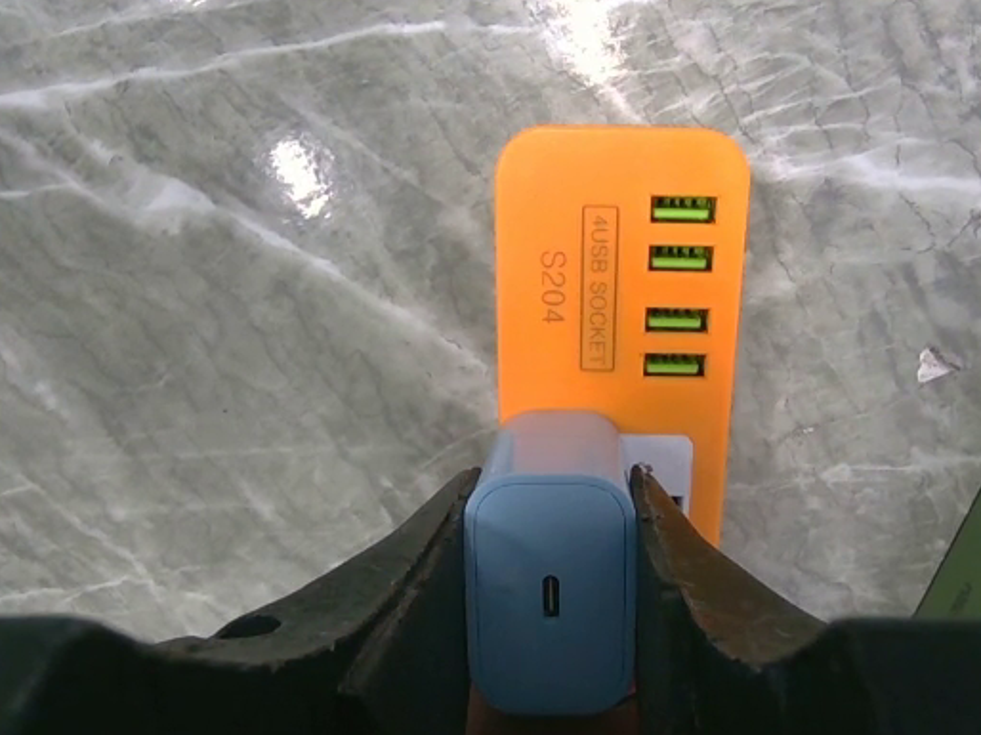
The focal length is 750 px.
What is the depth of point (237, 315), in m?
0.18
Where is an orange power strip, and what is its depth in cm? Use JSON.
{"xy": [619, 222], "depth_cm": 14.4}
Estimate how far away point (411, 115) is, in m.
0.17
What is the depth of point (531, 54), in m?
0.16
